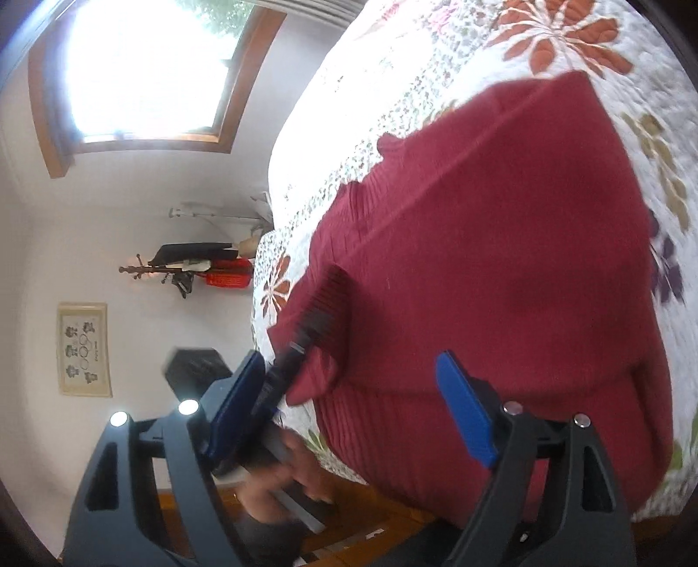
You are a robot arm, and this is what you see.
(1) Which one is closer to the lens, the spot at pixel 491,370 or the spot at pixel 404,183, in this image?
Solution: the spot at pixel 491,370
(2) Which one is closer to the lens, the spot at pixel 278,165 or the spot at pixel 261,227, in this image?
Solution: the spot at pixel 278,165
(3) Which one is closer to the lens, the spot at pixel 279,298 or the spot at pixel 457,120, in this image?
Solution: the spot at pixel 457,120
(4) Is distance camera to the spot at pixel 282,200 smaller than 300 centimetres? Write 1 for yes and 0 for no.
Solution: 1
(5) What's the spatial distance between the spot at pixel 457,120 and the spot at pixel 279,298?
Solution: 45.5 centimetres
